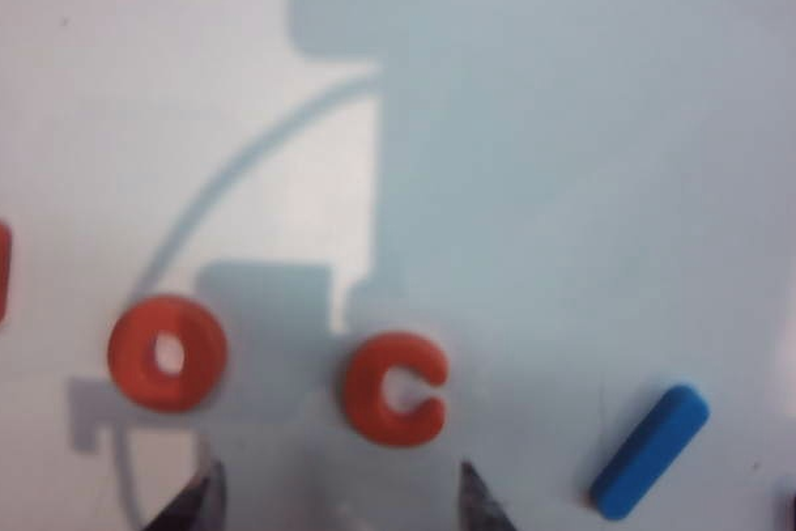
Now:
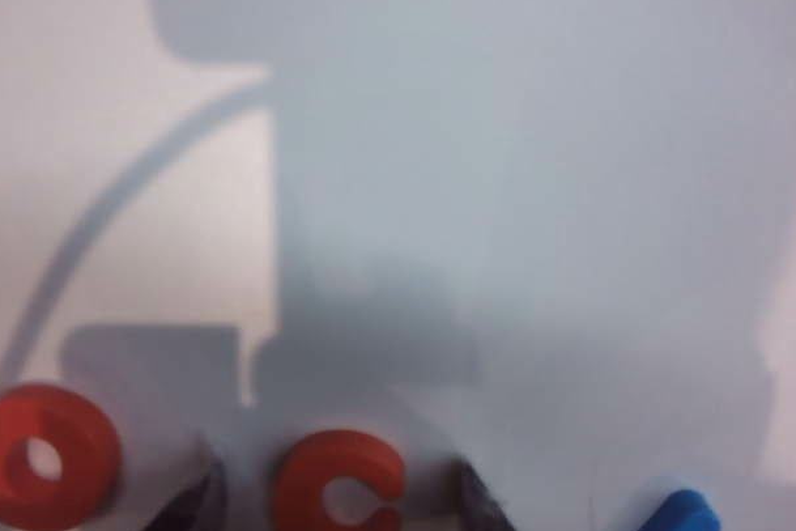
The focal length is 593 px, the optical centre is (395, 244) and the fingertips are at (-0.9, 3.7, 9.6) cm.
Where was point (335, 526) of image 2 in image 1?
[390, 412]
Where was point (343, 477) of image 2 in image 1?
[400, 365]
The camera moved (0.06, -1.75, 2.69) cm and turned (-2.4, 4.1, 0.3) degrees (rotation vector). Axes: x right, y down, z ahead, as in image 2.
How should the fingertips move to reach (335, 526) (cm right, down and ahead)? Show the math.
Match in image 1: (390, 412)
Lens distortion: small
Corrected for the turn = (390, 412) rotated by (2.4, -4.1, -0.3) degrees = (349, 386)
Disparity in y = 386 − 526 = -140 px
Pixels from centre = 386 − 244 = 142 px
Depth = (focal length × move down − pixels from centre × move ahead) / disparity = (593 × (-1.75) − 142 × 2.69) / (-140) = (-1037.75 − 381.98) / (-140) = -1419.73 / (-140) = 10.1 cm
Right of the camera = (x − centre x) × depth / focal length = (335 − 395) × 10.1 / 593 = -1.0 cm
Down from the camera = (y − centre y) × depth / focal length = (526 − 244) × 10.1 / 593 = 4.8 cm
Offset = (right, down, depth) − fingertips = (-1.0, 4.8, 10.1) − (-0.9, 3.7, 9.6) = (-0.1, 1.1, 0.5) cm
Between the fingers? maybe
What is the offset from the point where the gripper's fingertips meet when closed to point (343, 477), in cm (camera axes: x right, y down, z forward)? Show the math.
Match in image 1: (400, 365)
Lens distortion: small
Corrected for the turn = (400, 365) rotated by (2.4, -4.1, -0.3) degrees = (358, 340)
Disparity in y = 340 − 477 = -137 px
Pixels from centre = 340 − 244 = 96 px
Depth = (focal length × move down − pixels from centre × move ahead) / disparity = (593 × (-1.75) − 96 × 2.69) / (-137) = (-1037.75 − 258.24) / (-137) = -1295.99 / (-137) = 9.5 cm
Right of the camera = (x − centre x) × depth / focal length = (343 − 395) × 9.5 / 593 = -0.8 cm
Down from the camera = (y − centre y) × depth / focal length = (477 − 244) × 9.5 / 593 = 3.7 cm
Offset = (right, down, depth) − fingertips = (-0.8, 3.7, 9.5) − (-0.9, 3.7, 9.6) = (0.1, 0.0, -0.1) cm
Between the fingers? yes
